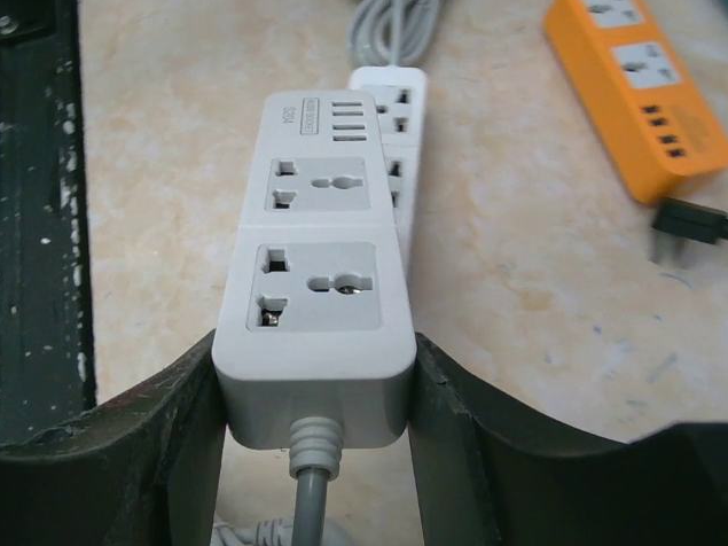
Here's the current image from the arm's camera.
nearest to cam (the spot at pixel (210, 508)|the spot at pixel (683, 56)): The spot at pixel (210, 508)
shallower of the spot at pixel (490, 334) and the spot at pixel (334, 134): The spot at pixel (334, 134)
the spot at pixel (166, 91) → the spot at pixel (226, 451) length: 27.0cm
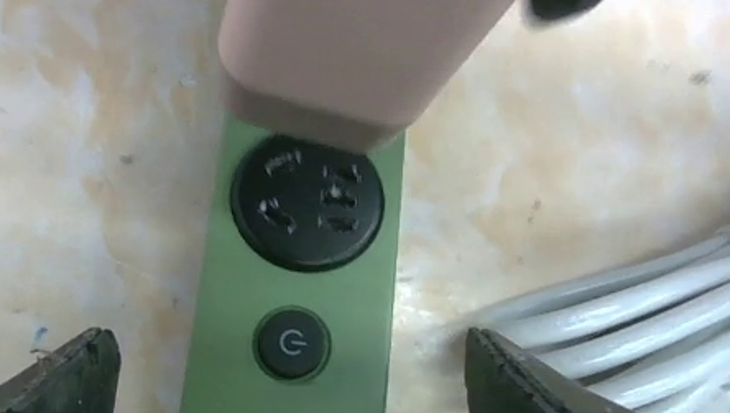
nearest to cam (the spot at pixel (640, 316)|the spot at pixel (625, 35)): The spot at pixel (640, 316)
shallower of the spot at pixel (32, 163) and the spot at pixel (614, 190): The spot at pixel (32, 163)
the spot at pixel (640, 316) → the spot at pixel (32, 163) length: 16.2cm
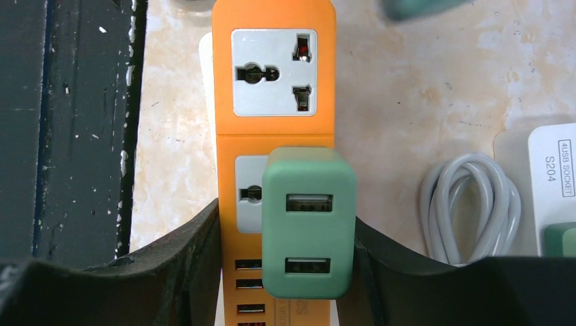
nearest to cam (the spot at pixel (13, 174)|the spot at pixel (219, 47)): The spot at pixel (219, 47)
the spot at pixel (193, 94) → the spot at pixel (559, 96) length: 25.6cm
